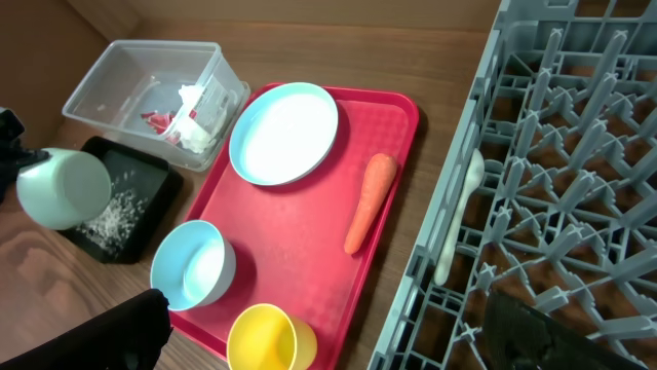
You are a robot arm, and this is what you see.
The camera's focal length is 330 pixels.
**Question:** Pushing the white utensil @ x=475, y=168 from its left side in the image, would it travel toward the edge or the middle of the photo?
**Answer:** The edge

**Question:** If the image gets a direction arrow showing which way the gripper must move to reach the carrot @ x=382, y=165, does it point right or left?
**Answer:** Right

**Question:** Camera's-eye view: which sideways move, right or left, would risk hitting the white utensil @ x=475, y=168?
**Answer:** Right

